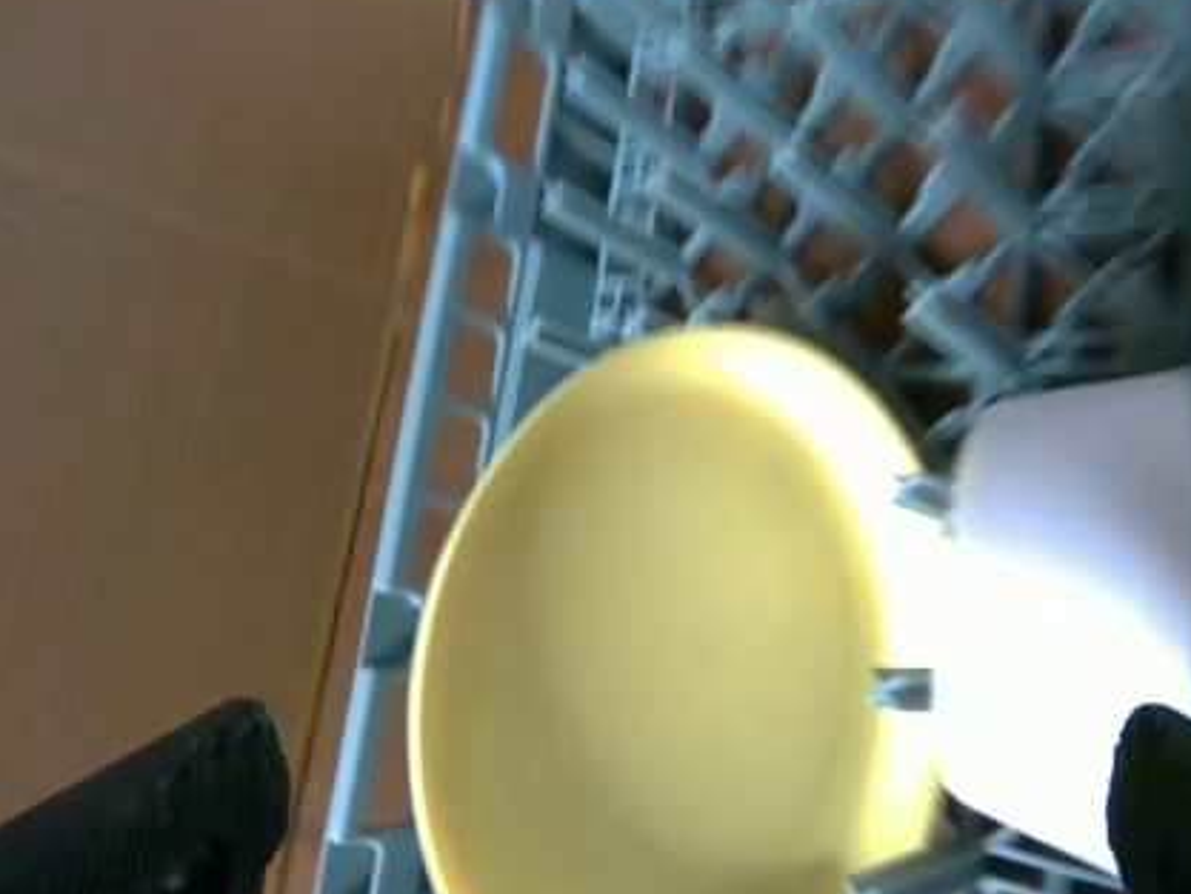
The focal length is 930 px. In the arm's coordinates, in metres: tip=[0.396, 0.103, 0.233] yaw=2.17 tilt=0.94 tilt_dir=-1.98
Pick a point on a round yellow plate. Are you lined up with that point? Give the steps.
Round yellow plate: pixel (666, 775)
Spot straight below the gripper: (1023, 737)
Error right in the picture ≈ -0.105 m
Error up in the picture ≈ -0.013 m
Picture right, in the arm's axes = (cos(yaw), sin(yaw)) = (cos(2.17), sin(2.17)) = (-0.564, 0.826)
Picture up, in the arm's axes = (-sin(yaw), cos(yaw)) = (-0.826, -0.564)
Move = error right × picture right + error up × picture up = -0.105 × (-0.564, 0.826) + (-0.013) × (-0.826, -0.564) = (0.070, -0.079) m
Goal = tip + move = (0.396, 0.103) + (0.070, -0.079) = (0.466, 0.024) m
Distance to move = √(0.070² + (-0.079)²) = 0.106 m
Lined up (within 0.02 m)? 0.106 ≥ 0.02, so no
